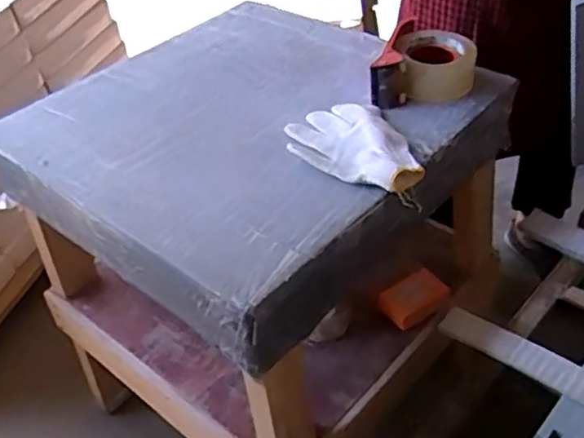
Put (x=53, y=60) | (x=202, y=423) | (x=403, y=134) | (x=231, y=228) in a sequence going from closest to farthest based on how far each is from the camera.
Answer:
(x=231, y=228), (x=403, y=134), (x=202, y=423), (x=53, y=60)

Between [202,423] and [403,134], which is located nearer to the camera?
[403,134]

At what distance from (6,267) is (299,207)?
0.976 meters

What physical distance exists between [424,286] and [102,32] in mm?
1126

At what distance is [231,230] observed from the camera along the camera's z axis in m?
0.658

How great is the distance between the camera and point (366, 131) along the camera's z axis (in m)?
0.739

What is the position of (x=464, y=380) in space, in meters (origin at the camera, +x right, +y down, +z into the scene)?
(0.284, 0.266, 1.041)

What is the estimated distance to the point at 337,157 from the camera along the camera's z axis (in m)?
0.724

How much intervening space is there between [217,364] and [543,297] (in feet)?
2.131

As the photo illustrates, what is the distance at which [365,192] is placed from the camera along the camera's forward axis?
68.3 centimetres

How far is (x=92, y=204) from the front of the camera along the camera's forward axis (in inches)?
28.29

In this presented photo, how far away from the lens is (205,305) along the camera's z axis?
2.027 ft

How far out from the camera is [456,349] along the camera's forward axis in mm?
1075

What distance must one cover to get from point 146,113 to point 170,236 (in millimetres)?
279

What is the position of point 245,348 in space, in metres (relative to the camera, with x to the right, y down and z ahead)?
(-0.044, 0.123, 0.616)

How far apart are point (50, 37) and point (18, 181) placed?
82.6 centimetres

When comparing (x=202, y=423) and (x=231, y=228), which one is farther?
(x=202, y=423)

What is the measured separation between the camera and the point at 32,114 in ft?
2.802

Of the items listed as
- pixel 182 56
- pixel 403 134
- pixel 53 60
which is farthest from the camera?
pixel 53 60

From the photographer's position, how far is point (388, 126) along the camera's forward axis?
29.42 inches

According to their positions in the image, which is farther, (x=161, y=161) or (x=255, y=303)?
(x=161, y=161)

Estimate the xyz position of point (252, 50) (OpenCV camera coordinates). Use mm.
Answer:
(-58, -252, 969)

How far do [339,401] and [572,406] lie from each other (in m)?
0.313
